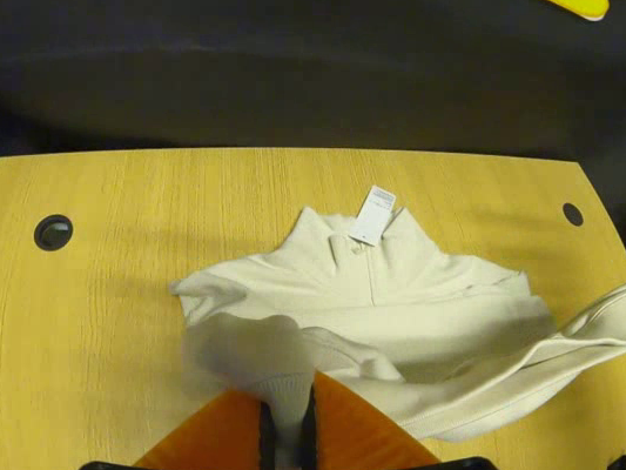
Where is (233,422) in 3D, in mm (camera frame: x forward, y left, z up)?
(98, 23, -64)

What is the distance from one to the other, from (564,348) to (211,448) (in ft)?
0.748

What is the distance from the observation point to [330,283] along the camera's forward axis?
349mm

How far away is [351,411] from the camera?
0.106 metres

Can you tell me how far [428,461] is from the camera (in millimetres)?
77

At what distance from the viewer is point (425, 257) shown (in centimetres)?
37.6

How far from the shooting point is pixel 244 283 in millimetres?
337

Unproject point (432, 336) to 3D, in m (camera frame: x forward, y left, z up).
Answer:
(0.337, -0.116, -0.111)

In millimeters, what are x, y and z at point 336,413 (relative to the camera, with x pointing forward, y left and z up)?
(105, -8, -63)

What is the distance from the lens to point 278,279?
13.51 inches

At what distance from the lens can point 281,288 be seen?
0.340m

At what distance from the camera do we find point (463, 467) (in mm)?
66

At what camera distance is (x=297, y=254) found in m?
0.357
